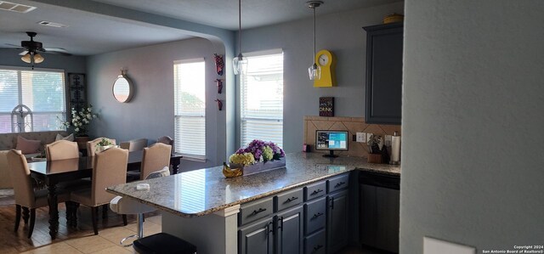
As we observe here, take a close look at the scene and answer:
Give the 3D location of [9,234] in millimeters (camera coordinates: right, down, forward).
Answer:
(-3007, 1238, 4207)

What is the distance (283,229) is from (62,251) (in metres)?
2.48

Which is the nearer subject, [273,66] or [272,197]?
[272,197]

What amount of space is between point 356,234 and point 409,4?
3303mm

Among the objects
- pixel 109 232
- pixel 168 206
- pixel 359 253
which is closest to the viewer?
pixel 168 206

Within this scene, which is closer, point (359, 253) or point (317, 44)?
point (359, 253)

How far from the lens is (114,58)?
7707 millimetres

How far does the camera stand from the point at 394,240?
11.1ft

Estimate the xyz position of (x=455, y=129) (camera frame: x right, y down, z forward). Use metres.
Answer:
(0.34, 0.00, 0.68)

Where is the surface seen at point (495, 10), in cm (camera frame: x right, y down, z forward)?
(39, -20, 64)

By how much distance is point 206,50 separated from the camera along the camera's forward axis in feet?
19.1

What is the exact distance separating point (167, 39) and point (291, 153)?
10.4ft

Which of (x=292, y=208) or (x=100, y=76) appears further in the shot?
(x=100, y=76)

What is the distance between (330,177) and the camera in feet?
10.9

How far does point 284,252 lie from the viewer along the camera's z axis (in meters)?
2.81

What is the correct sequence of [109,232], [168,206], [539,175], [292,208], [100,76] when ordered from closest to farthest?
[539,175] < [168,206] < [292,208] < [109,232] < [100,76]

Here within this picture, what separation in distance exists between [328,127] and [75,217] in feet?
10.9

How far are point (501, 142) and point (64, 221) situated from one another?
527cm

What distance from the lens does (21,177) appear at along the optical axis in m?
4.16

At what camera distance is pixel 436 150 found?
70cm

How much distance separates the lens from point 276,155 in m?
3.52

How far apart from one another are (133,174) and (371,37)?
3742mm

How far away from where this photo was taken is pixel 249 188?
273 centimetres
